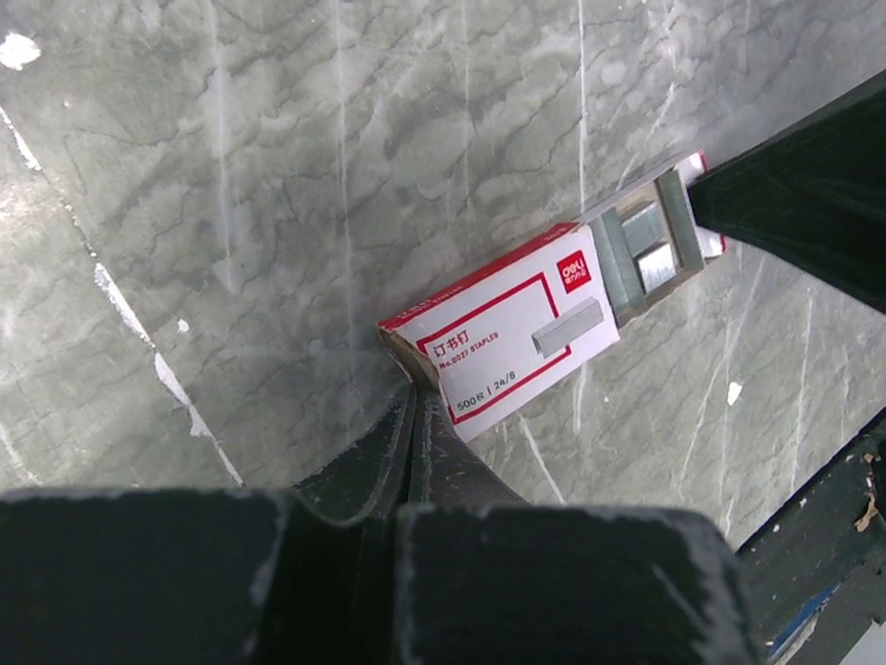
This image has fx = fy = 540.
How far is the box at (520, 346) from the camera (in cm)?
15.6
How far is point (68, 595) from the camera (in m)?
0.03
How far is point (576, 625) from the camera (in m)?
0.03
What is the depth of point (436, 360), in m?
0.14
